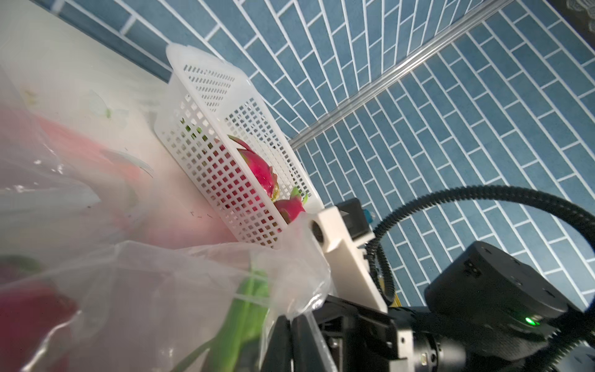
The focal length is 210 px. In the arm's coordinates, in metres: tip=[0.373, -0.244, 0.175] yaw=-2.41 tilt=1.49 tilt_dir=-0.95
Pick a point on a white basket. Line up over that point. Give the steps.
White basket: at (220, 96)
Spot straight below the gripper: below the picture
Gap right in the picture ≈ -0.095 m
Gap up in the picture ≈ 0.394 m
Picture right, in the arm's axes = (cos(yaw), sin(yaw)) = (cos(-2.41), sin(-2.41)) = (-0.744, -0.668)
Picture up, in the arm's axes = (-sin(yaw), cos(yaw)) = (0.668, -0.744)
Move = gap right × picture right + gap up × picture up = -0.095 × (-0.744, -0.668) + 0.394 × (0.668, -0.744) = (0.334, -0.230) m
New position = tip + move = (0.373, -0.244) + (0.334, -0.230) = (0.707, -0.474) m
Length of the move = √(0.334² + (-0.230)²) = 0.406 m
Lined up before moving (within 0.02 m)? 0.406 ≥ 0.02, so no
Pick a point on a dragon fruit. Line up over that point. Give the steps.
Dragon fruit: at (261, 168)
Spot straight below the gripper: below the picture
Gap right in the picture ≈ 0.013 m
Gap up in the picture ≈ 0.228 m
Picture right, in the arm's axes = (cos(yaw), sin(yaw)) = (cos(-2.41), sin(-2.41)) = (-0.744, -0.668)
Picture up, in the arm's axes = (-sin(yaw), cos(yaw)) = (0.668, -0.744)
Move = gap right × picture right + gap up × picture up = 0.013 × (-0.744, -0.668) + 0.228 × (0.668, -0.744) = (0.143, -0.178) m
New position = tip + move = (0.373, -0.244) + (0.143, -0.178) = (0.516, -0.422) m
Length of the move = √(0.143² + (-0.178)²) = 0.228 m
Lined up before moving (within 0.02 m)? 0.228 ≥ 0.02, so no
